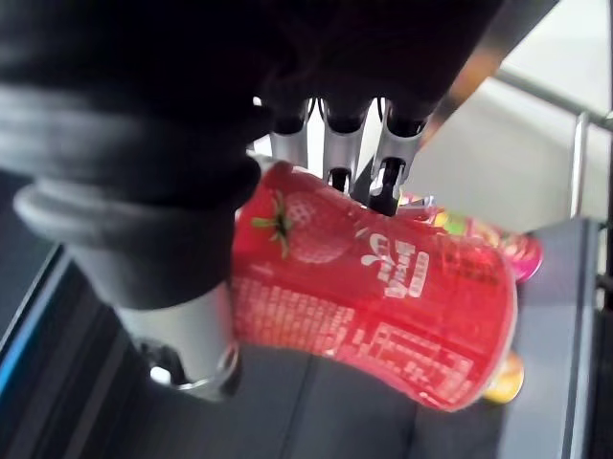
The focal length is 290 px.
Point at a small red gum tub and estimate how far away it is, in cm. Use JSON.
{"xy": [374, 297], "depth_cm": 9.1}
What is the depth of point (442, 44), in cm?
6.6
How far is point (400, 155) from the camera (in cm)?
12.4
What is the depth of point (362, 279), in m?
0.09
